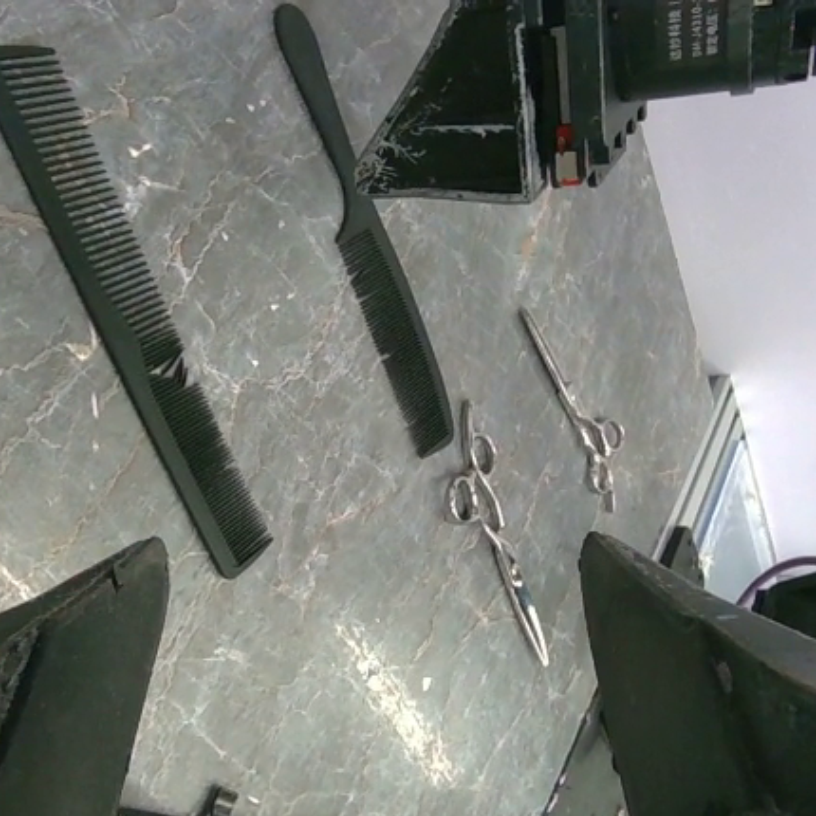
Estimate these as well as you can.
Q1. Depth estimate for the black comb at (21,80), please. No need to be exact.
A1. 221 mm

Q2. Give the lateral move that would center the gripper on the black comb at (21,80). No need to be exact.
A2. left: 106 mm

